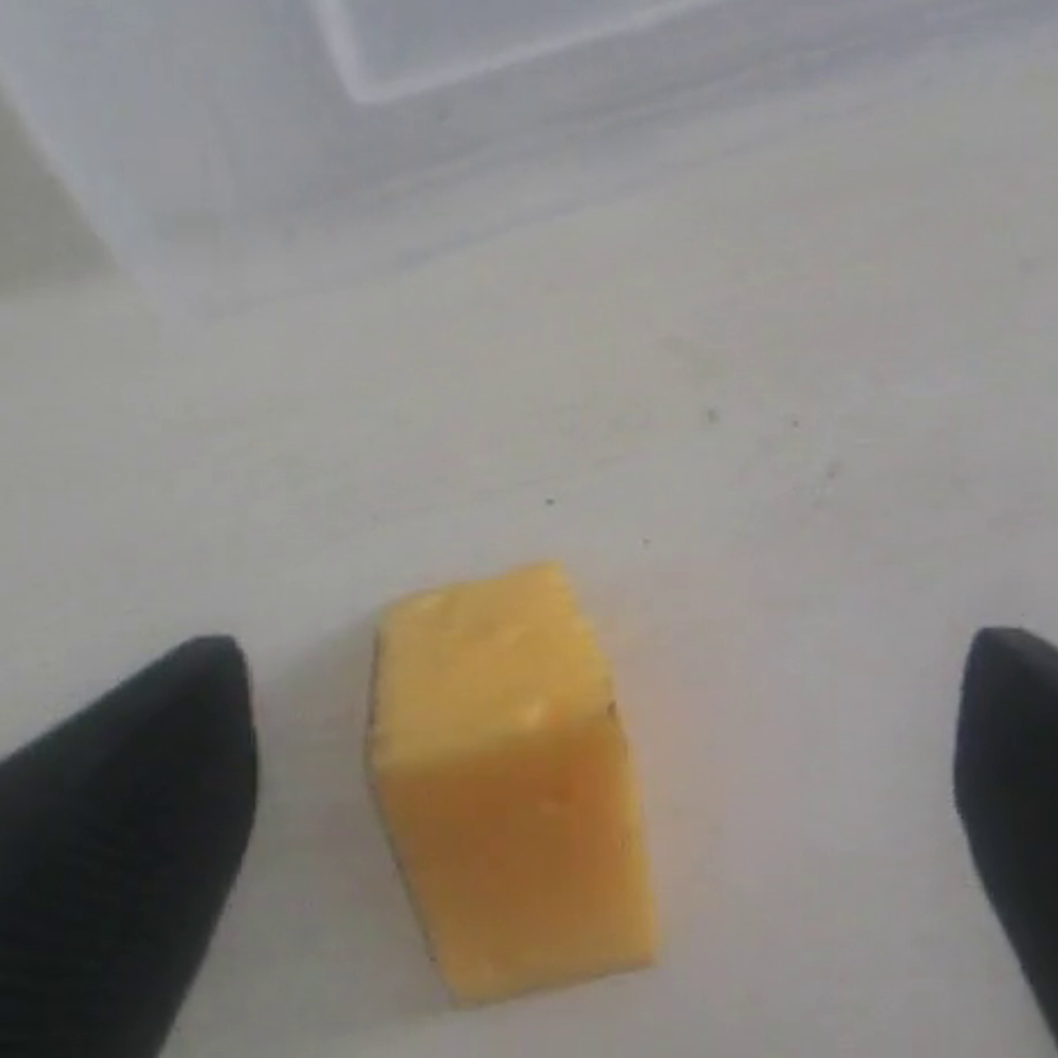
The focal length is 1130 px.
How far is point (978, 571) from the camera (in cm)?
21.5
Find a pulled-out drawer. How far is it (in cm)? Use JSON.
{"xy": [525, 60], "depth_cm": 28.0}
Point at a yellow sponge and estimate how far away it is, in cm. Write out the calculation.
Pixel: (504, 783)
Endpoints: (381, 815), (631, 754)
Span in pixels = sqrt((631 - 381)**2 + (815 - 754)**2) = 257 px
True span ~ 3.5 cm
Depth = focal length * true span / span in pixels = 1130 * 3.5 / 257 = 15.4 cm
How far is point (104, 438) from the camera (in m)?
0.252
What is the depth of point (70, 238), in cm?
29.3
